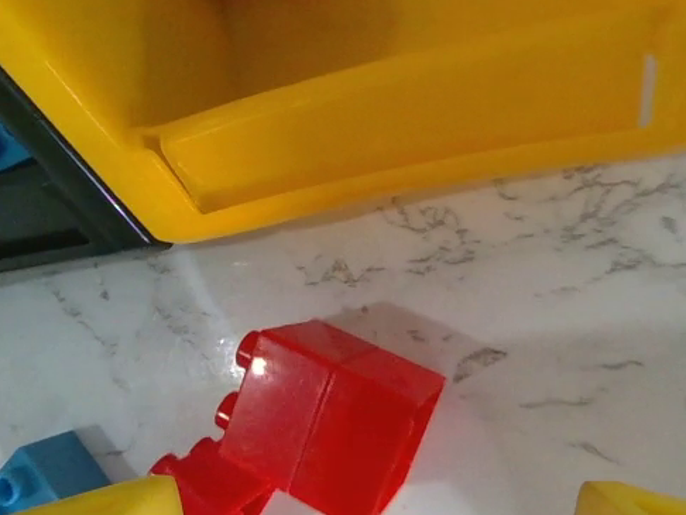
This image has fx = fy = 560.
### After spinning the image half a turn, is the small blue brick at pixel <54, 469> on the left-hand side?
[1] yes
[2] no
[2]

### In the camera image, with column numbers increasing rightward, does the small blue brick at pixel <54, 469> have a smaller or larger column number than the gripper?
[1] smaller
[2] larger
[1]

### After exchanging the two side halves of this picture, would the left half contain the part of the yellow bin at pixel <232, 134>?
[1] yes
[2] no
[2]

